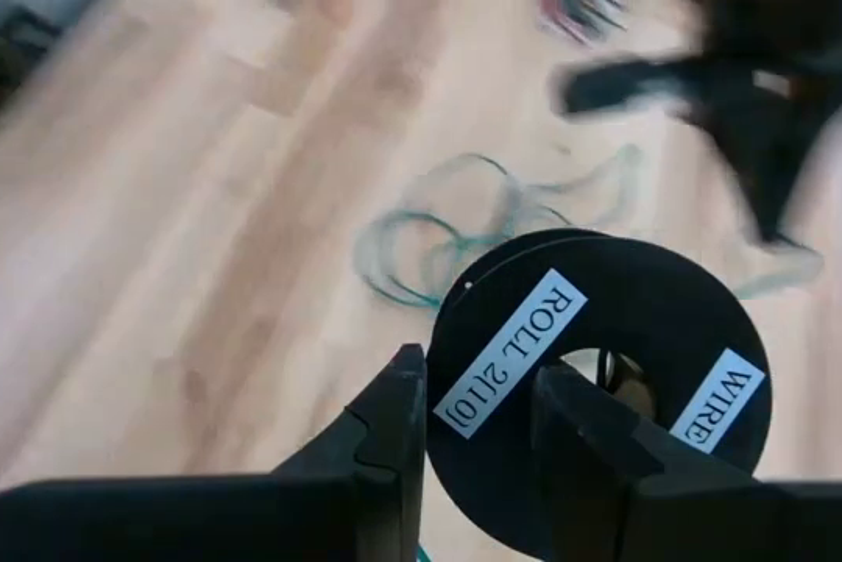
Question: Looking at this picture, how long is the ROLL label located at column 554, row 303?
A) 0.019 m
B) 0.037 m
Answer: B) 0.037 m

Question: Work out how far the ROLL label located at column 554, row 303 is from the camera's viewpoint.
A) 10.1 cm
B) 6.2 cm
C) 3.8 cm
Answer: A) 10.1 cm

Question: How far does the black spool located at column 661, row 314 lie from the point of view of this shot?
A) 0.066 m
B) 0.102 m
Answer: B) 0.102 m

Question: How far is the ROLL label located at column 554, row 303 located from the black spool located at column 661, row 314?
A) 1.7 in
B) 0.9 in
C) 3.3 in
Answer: B) 0.9 in

